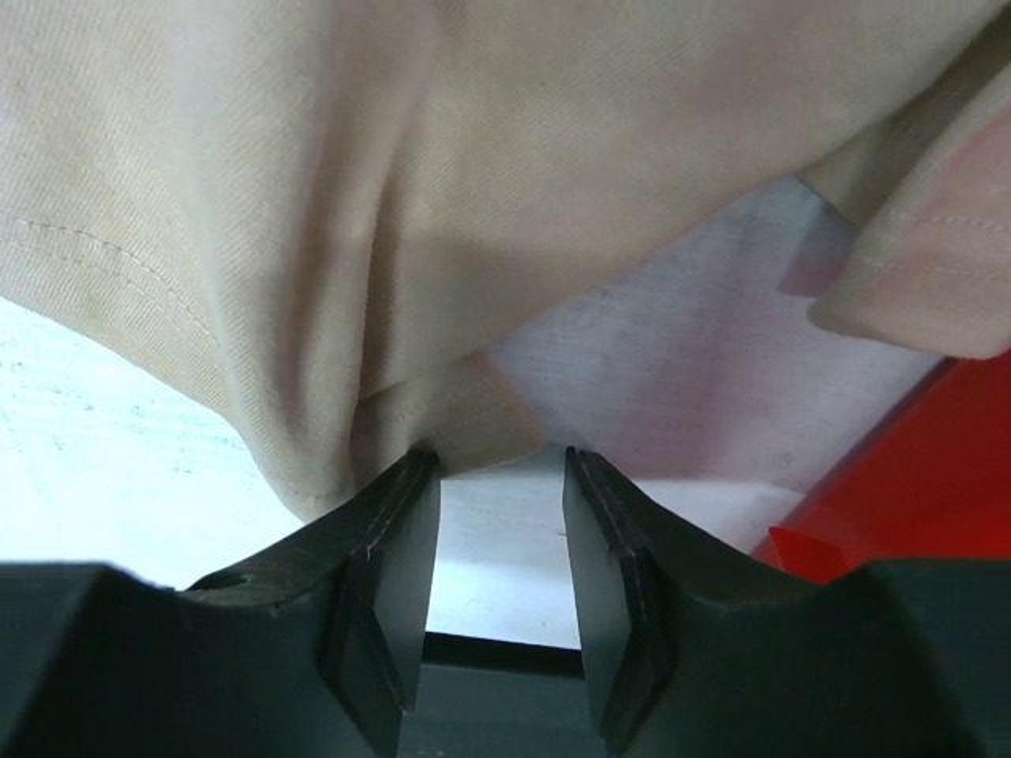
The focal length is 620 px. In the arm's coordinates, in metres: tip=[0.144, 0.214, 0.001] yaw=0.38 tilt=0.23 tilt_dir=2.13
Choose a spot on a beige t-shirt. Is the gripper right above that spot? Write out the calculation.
Beige t-shirt: pixel (395, 190)
Going straight down, the gripper lands at: (490, 455)
Error right in the image ≈ -0.014 m
Error up in the image ≈ 0.069 m
Image right, in the arm's axes = (cos(yaw), sin(yaw)) = (cos(0.38), sin(0.38)) = (0.929, 0.371)
Image up, in the arm's axes = (-sin(yaw), cos(yaw)) = (-0.371, 0.929)
Move = error right × image right + error up × image up = -0.014 × (0.929, 0.371) + 0.069 × (-0.371, 0.929) = (-0.039, 0.059) m
New position = tip + move = (0.144, 0.214) + (-0.039, 0.059) = (0.105, 0.273) m
Length of the move = √((-0.039)² + 0.059²) = 0.071 m
Lined up (within 0.02 m)? 0.071 ≥ 0.02, so no
